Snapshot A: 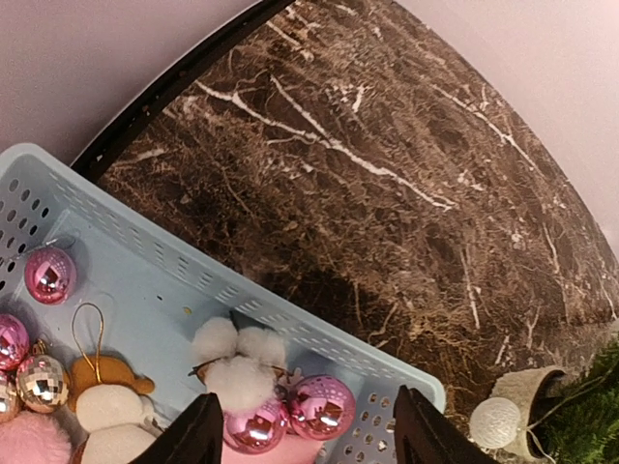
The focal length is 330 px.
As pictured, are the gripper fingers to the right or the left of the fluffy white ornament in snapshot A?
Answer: Left
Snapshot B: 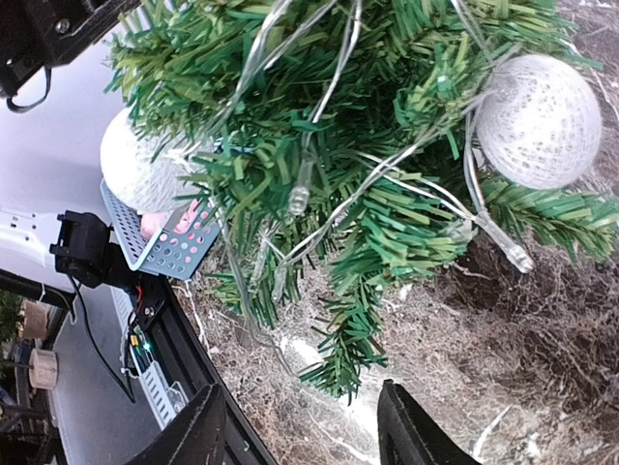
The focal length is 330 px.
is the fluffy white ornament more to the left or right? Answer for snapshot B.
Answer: Right
